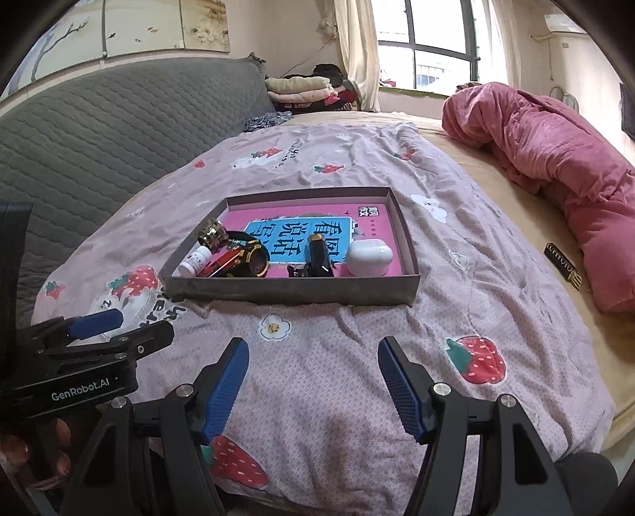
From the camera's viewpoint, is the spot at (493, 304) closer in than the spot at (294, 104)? Yes
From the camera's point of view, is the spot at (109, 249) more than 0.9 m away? No
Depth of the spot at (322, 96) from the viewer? ~1.518 m
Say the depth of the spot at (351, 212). ~0.382 m
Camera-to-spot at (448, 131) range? ~0.830 m
